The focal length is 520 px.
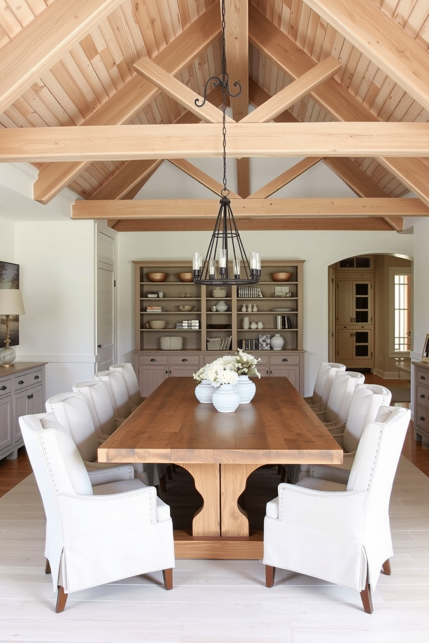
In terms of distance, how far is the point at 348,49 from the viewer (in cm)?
437

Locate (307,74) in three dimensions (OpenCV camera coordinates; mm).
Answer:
(784, -2086, 4412)

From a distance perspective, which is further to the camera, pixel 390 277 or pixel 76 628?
pixel 390 277

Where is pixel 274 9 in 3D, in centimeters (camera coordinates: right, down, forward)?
(53, -277, 464)

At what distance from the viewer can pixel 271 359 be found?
7.24 meters

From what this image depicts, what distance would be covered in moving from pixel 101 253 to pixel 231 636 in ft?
17.4

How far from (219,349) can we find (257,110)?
3.99m

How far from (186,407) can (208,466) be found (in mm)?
747

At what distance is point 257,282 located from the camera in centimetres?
353

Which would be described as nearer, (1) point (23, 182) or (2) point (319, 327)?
(1) point (23, 182)

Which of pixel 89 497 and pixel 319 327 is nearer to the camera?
pixel 89 497

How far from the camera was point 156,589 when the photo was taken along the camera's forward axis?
270 cm

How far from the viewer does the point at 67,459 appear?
2.49 meters

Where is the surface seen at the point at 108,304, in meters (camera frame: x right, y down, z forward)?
(-1.47, -0.24, 7.30)

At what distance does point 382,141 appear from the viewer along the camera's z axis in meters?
3.75

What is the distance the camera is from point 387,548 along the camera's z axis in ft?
8.92

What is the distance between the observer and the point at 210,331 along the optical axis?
767cm

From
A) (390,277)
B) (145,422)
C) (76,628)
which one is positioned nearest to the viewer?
(76,628)

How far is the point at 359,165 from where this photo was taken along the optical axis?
6607mm

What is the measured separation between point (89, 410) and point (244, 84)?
366 centimetres

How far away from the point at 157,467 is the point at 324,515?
1821mm

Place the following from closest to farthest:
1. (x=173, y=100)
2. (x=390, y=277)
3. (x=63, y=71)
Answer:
(x=63, y=71) → (x=173, y=100) → (x=390, y=277)

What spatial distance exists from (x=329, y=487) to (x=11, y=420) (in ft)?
10.8
